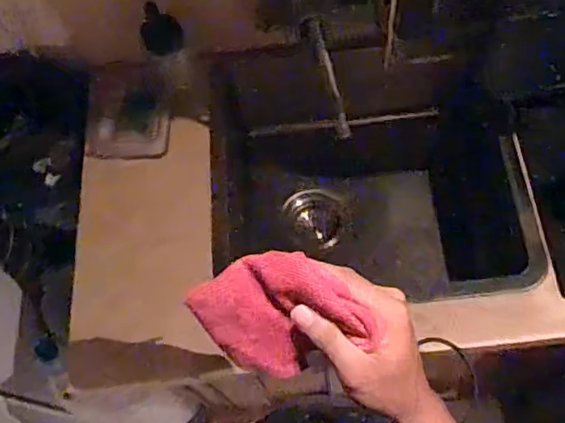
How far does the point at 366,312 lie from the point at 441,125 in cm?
63.1

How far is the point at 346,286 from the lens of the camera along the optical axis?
0.425m

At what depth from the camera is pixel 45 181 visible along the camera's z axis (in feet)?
3.336

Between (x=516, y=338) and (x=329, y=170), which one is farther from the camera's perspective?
(x=329, y=170)

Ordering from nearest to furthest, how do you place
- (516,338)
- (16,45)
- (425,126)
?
(516,338) → (16,45) → (425,126)

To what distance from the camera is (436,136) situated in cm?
99.2

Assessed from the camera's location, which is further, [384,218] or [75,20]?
[384,218]

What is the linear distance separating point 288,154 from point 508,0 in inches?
16.76

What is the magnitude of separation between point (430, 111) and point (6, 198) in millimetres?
705

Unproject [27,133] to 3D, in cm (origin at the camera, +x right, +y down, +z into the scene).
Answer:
(-40.1, -12.3, 96.9)

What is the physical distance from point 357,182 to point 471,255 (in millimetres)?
228

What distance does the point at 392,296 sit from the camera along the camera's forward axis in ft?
1.431

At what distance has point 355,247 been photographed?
106.4cm

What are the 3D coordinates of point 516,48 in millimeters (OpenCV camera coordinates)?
(344, -240, 869)

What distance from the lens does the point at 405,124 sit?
1.000 meters

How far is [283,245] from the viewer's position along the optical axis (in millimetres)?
1079

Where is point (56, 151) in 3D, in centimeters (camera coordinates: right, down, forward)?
(-36.7, -9.7, 99.7)

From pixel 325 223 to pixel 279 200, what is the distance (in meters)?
0.091

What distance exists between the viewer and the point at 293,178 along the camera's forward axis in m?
1.060

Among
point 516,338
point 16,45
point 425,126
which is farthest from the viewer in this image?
point 425,126

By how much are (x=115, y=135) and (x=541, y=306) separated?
0.661 m

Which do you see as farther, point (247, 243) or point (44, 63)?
point (247, 243)

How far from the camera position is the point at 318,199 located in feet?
3.490
